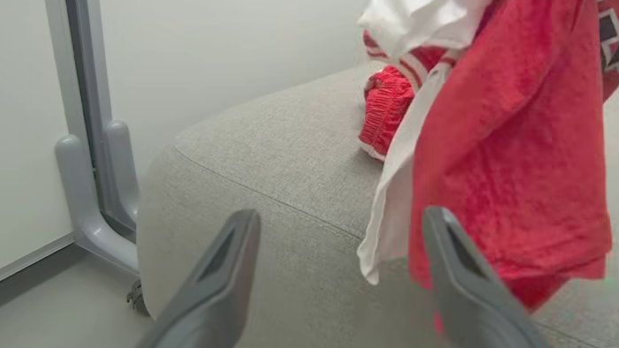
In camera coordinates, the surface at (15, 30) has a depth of 56.3cm.
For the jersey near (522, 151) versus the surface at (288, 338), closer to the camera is the jersey near (522, 151).
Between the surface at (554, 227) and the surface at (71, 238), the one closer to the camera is the surface at (554, 227).
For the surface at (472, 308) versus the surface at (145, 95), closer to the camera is the surface at (472, 308).
